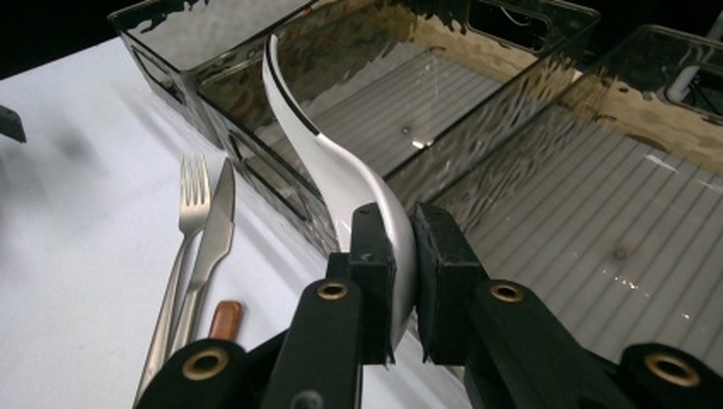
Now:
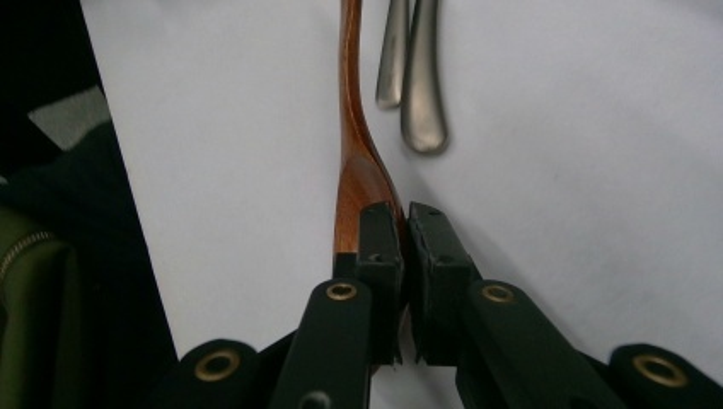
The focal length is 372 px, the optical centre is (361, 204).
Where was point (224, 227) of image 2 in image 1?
out of view
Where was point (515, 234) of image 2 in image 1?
out of view
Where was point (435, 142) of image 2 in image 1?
out of view
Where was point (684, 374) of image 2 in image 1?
on the gripper
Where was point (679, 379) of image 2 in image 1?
on the gripper
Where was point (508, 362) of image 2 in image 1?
on the gripper
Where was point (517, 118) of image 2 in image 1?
out of view
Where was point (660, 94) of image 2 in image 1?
out of view
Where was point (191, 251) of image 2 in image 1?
out of view
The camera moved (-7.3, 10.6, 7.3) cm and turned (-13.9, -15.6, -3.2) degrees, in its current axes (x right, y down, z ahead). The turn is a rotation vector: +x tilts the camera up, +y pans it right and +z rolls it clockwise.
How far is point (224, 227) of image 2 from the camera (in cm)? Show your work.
Match in image 1: out of view, so can't triangulate
Depth ≈ 15.7 cm
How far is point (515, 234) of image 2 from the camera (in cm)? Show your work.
Match in image 1: out of view, so can't triangulate
Depth ≈ 12.2 cm
